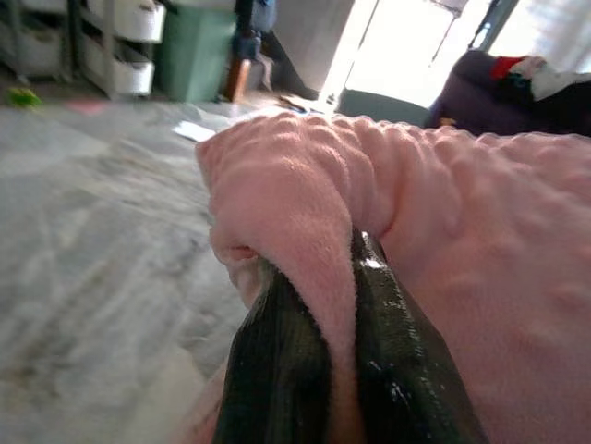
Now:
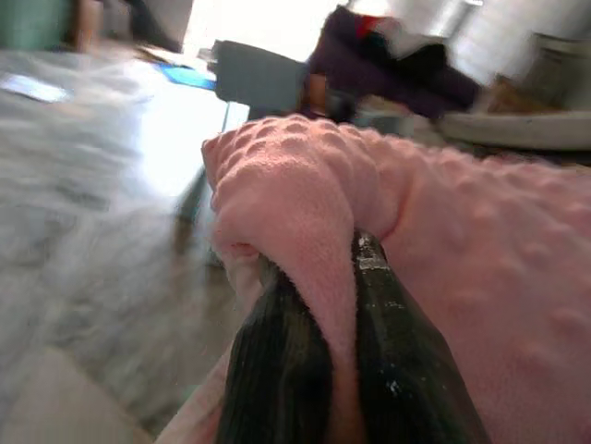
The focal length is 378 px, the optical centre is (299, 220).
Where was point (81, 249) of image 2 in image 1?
[212, 266]
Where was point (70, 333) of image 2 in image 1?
[195, 337]
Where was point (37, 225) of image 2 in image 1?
[182, 242]
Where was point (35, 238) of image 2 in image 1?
[179, 252]
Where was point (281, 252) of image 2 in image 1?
on the gripper
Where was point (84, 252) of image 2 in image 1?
[214, 269]
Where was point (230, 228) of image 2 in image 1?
on the gripper
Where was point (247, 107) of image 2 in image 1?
hidden
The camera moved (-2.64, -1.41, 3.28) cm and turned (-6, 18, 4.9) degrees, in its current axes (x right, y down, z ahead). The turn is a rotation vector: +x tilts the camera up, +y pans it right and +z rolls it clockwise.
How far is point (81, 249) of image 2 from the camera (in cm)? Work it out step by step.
Same point in image 1: (212, 266)
Lens distortion: small
With the camera's turn undone = (212, 266) rotated by (6, -18, -4.9) degrees = (77, 243)
Shift in y = 243 - 249 = -6 px, too small to triangulate
Depth ~ 96.8 cm
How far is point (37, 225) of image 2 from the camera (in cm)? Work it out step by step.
Same point in image 1: (182, 242)
Lens distortion: small
With the camera's turn undone = (182, 242) rotated by (6, -18, -4.9) degrees = (34, 220)
Shift in y = 220 - 225 = -5 px, too small to triangulate
Depth ~ 96.4 cm
